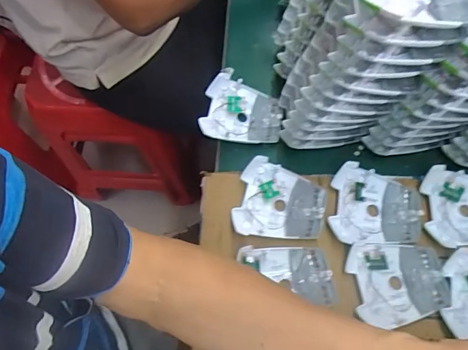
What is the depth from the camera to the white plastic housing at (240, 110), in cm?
55.7
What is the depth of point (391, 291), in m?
0.454
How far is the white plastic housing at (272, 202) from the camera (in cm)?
49.9
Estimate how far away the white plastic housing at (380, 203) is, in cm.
49.1
